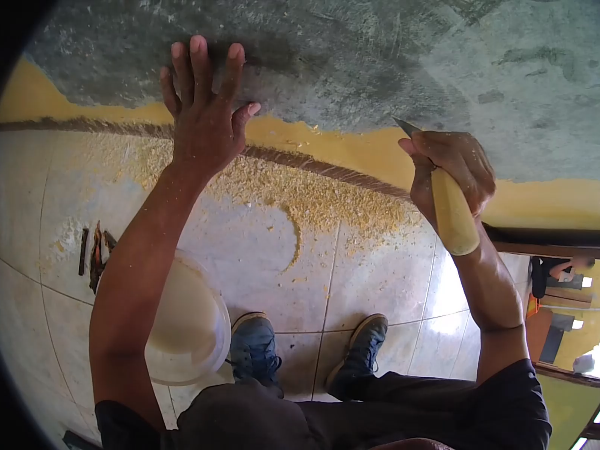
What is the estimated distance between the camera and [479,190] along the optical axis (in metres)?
0.14

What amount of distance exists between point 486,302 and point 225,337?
0.36 meters

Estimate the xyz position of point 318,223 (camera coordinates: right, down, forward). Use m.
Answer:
(0.042, -0.004, 0.532)

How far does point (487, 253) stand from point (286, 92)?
29.5 cm

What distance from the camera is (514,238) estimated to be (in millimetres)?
635

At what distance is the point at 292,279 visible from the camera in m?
0.51

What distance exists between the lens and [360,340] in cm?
53.6

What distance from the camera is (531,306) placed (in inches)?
50.94

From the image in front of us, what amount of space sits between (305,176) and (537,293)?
2.27 m

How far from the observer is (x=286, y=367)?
0.50 metres

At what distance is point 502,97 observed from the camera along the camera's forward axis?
0.391 ft

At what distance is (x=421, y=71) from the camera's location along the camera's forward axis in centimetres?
13.7

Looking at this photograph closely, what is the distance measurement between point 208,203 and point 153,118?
204 mm

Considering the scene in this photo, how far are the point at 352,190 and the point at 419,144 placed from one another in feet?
1.30

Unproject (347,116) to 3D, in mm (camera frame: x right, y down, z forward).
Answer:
(53, -130, 251)

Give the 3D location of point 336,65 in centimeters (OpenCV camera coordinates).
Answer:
(2.7, -13.7, 16.2)

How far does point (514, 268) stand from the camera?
1.02 m

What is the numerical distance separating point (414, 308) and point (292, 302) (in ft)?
1.39
